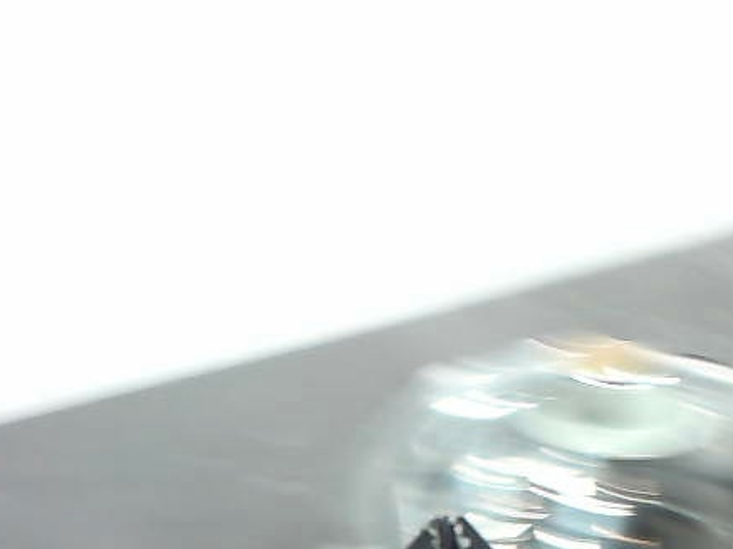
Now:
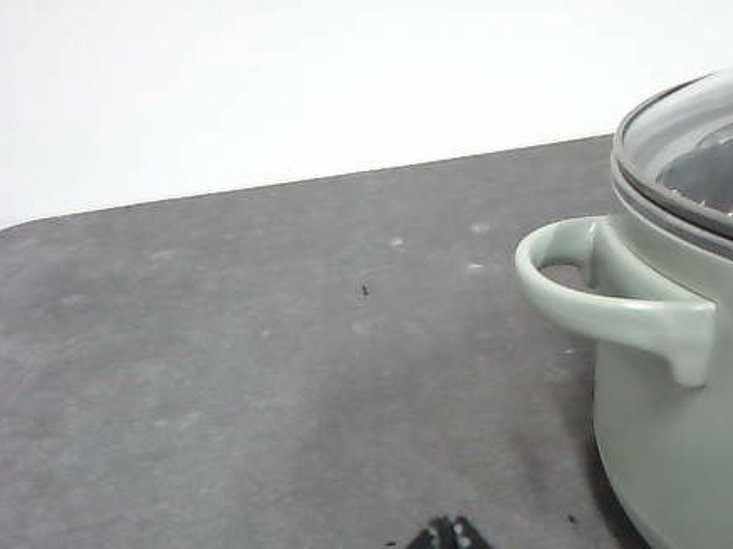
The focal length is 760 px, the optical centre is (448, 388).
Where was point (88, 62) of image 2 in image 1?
out of view
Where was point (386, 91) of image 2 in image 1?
[169, 301]
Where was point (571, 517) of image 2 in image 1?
out of view
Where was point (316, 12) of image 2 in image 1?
[92, 245]
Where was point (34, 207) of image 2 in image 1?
out of view
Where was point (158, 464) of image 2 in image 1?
out of view
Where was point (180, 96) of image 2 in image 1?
out of view
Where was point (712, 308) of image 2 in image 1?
out of view
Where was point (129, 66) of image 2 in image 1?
out of view
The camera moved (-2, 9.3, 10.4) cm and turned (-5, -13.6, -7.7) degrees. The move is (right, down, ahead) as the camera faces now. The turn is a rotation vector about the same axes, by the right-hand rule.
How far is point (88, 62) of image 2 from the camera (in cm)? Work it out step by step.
In image 1: out of view, so can't triangulate
Depth ≈ 66.8 cm
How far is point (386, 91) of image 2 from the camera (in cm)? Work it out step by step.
In image 1: (169, 301)
Lens distortion: small
Without the rotation = (169, 301) rotated by (5, 13.6, 7.7) degrees = (375, 216)
Disparity in y = 216 − 91 = 125 px
Pixels from centre = 216 − 388 = -172 px
Depth = (focal length × move down − pixels from centre × move ahead) / disparity = (760 × 9.3 − (-172) × 10.4) / 125 = (7068 − (-1788.8)) / 125 = 8856.8 / 125 = 70.9 cm
